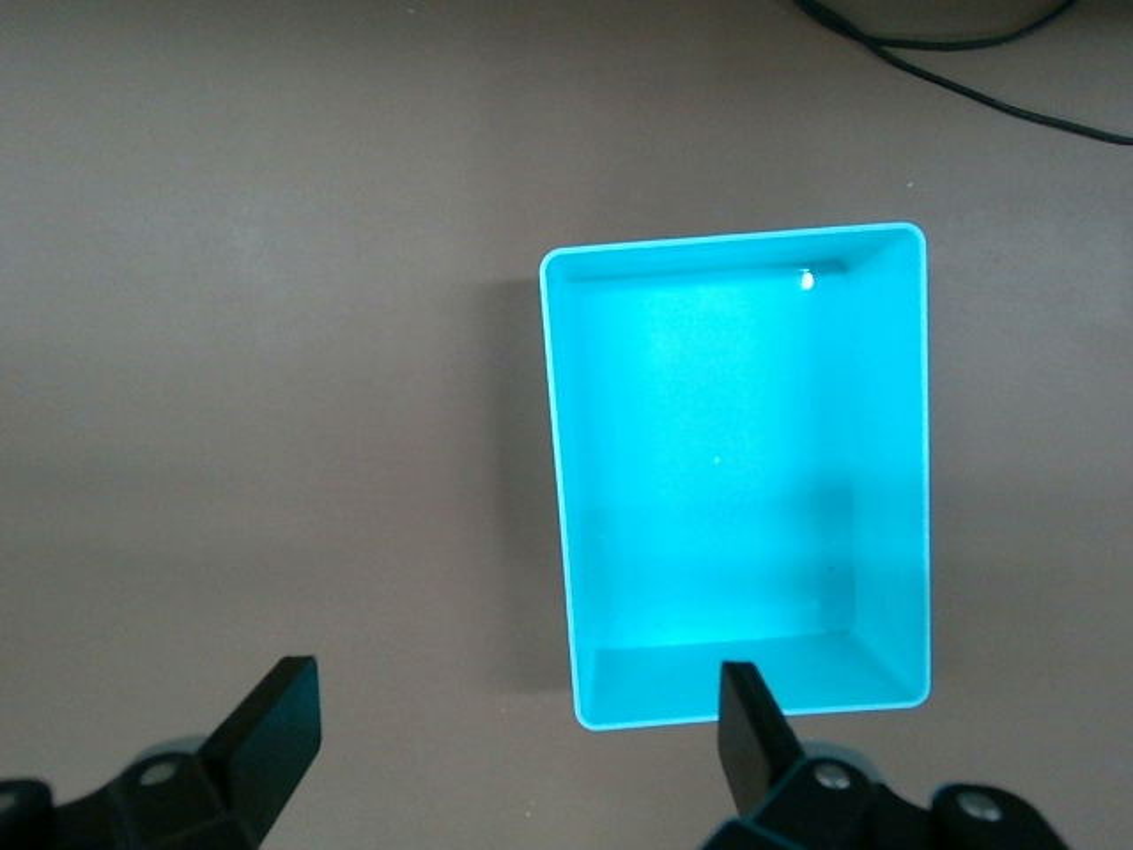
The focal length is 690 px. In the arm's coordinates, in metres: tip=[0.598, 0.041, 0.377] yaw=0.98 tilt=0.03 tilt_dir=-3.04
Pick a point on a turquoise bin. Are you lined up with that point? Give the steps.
Turquoise bin: at (737, 376)
Spot straight below the gripper: (557, 484)
Gap right in the picture ≈ 0.135 m
Gap up in the picture ≈ 0.064 m
Picture right, in the arm's axes = (cos(yaw), sin(yaw)) = (cos(0.98), sin(0.98)) = (0.557, 0.830)
Picture up, in the arm's axes = (-sin(yaw), cos(yaw)) = (-0.830, 0.557)
Move = gap right × picture right + gap up × picture up = 0.135 × (0.557, 0.830) + 0.064 × (-0.830, 0.557) = (0.022, 0.148) m
New position = tip + move = (0.598, 0.041) + (0.022, 0.148) = (0.620, 0.189) m
Length of the move = √(0.022² + 0.148²) = 0.150 m
Lined up (within 0.02 m)? 0.150 ≥ 0.02, so no
